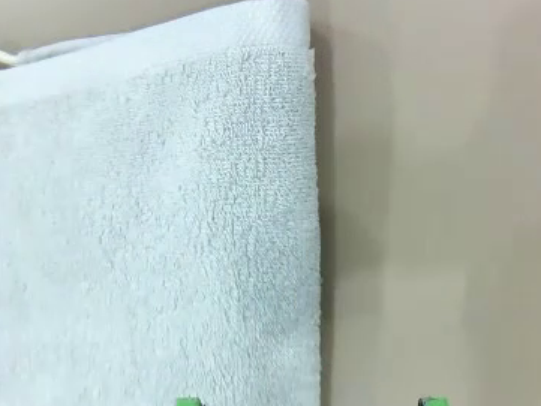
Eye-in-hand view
Could you check which is nearer to the camera, pixel x=216, y=397 or pixel x=465, y=348?
=> pixel x=465, y=348
How far off is pixel x=117, y=211 from whoever took this picture in cm? Just the number.
=> 23.4
41 cm — is pixel x=135, y=27 closer than that to the camera?
=> Yep.
Estimate how far from the lens pixel x=255, y=303 is. Report lengths in cm. Just the number.
=> 21.0
distance camera pixel x=155, y=306
Report lengths in cm. Just the number.
=> 23.0
More than 50 cm between the camera and pixel x=219, y=295?
=> Nope.
